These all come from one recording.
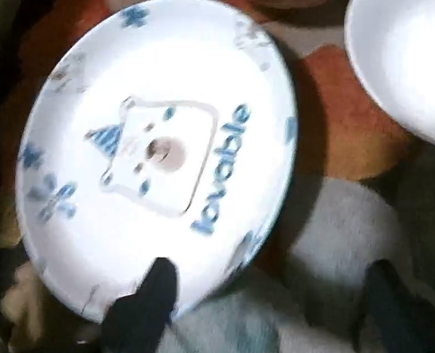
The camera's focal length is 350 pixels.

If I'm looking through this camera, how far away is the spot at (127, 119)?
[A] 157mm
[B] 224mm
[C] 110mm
[B] 224mm
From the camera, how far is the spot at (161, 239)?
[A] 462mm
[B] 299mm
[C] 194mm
[C] 194mm
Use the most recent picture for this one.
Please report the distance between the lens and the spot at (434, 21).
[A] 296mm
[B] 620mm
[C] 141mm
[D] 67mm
[C] 141mm
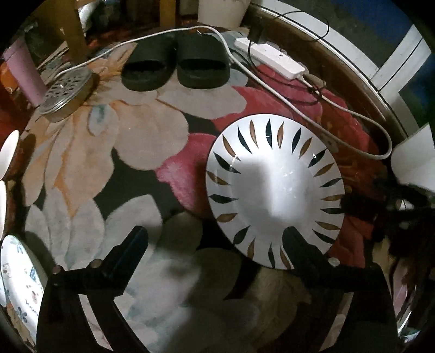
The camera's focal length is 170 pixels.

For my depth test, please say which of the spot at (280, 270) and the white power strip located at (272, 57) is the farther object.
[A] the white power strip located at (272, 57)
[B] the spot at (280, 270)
[A] the white power strip located at (272, 57)
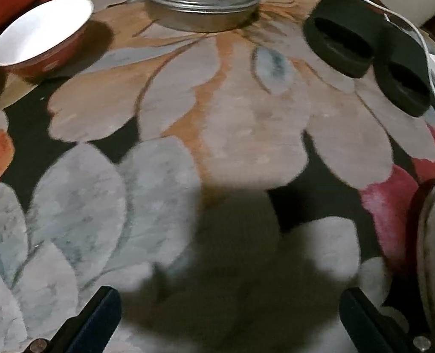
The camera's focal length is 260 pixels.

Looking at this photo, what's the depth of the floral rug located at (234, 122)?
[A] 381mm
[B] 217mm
[B] 217mm
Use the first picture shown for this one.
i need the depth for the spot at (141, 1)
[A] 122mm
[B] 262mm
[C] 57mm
[B] 262mm
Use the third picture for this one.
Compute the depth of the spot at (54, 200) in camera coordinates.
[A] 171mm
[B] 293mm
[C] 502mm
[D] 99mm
[A] 171mm
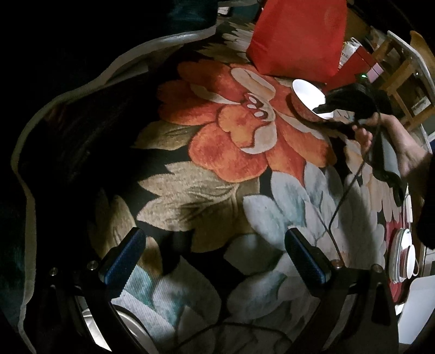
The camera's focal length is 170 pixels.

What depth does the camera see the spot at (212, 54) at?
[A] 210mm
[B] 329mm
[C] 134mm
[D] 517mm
[B] 329mm
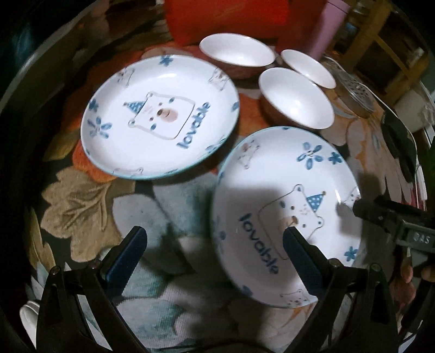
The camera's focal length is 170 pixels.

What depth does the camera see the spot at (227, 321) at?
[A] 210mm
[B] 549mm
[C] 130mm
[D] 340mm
[C] 130mm
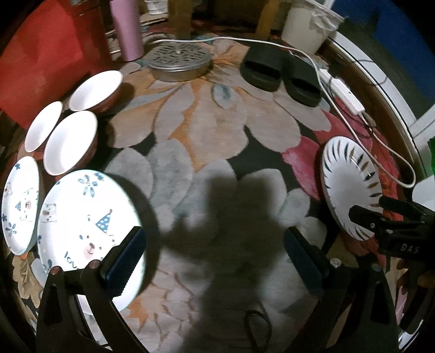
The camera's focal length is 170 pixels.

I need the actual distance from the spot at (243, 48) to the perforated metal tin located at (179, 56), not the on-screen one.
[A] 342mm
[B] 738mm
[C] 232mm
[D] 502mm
[C] 232mm
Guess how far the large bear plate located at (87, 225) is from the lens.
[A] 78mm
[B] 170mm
[B] 170mm
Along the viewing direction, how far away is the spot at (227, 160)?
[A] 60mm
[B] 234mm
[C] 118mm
[B] 234mm
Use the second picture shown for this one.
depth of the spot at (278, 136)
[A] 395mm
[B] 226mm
[B] 226mm
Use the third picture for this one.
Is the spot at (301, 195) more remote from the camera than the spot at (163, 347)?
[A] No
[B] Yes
[B] Yes
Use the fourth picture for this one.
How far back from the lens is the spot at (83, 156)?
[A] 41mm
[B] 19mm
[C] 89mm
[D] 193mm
[D] 193mm
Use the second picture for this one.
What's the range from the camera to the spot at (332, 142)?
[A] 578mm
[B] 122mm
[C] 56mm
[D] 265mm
[D] 265mm
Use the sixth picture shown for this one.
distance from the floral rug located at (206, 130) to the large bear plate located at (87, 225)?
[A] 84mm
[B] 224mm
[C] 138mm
[B] 224mm
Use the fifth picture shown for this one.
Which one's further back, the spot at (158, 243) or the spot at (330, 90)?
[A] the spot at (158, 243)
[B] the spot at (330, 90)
[B] the spot at (330, 90)
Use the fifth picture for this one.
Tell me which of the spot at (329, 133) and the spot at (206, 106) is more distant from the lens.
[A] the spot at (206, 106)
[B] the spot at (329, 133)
[B] the spot at (329, 133)
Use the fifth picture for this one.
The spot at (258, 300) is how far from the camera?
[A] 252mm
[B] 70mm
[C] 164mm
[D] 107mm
[D] 107mm
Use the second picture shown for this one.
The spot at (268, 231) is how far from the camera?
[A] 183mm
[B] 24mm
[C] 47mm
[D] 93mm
[A] 183mm
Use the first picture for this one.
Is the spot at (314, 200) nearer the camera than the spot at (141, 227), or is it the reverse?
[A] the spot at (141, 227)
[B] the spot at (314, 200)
[B] the spot at (314, 200)
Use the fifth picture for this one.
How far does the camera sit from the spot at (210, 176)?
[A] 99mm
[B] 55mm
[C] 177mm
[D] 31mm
[C] 177mm
